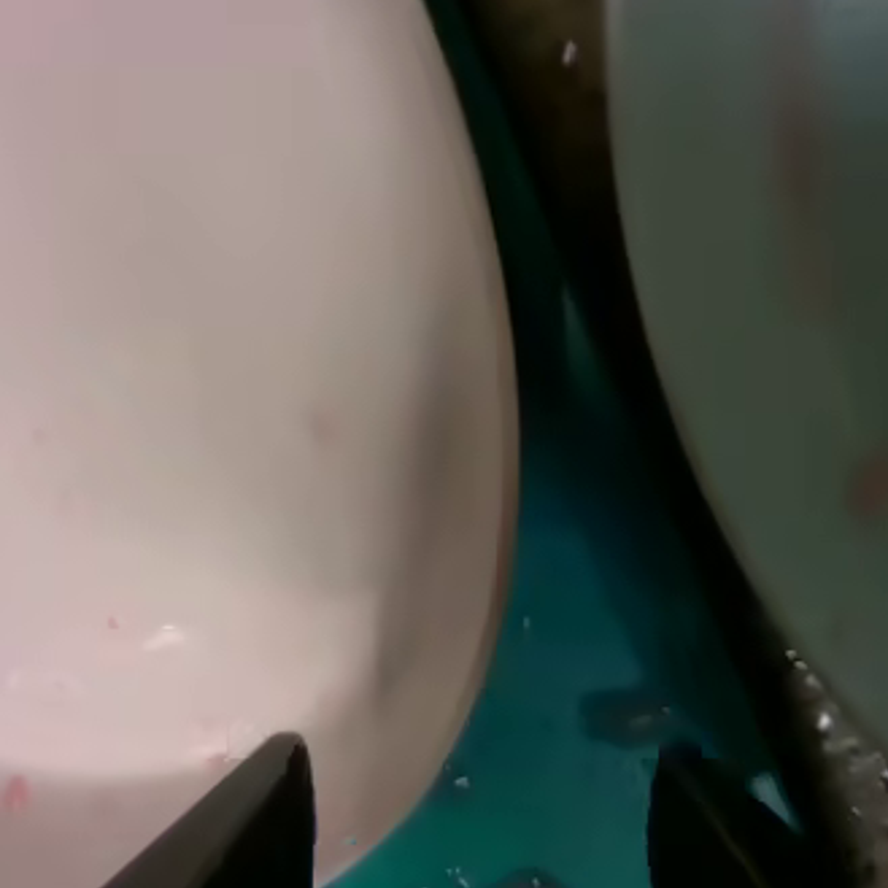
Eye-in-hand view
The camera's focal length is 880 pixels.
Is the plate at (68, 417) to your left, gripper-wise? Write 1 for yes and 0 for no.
1
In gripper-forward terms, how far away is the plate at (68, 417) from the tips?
Looks like 3.1 cm.
